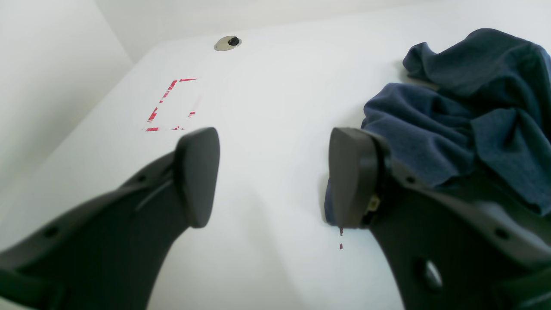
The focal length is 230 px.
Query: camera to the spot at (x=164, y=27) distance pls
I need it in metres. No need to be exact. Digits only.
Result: 0.68
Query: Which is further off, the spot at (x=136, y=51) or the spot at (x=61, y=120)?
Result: spot at (x=136, y=51)
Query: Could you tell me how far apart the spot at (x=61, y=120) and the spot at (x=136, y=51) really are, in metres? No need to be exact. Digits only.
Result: 0.31
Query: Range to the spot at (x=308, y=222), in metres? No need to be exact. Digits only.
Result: 0.23
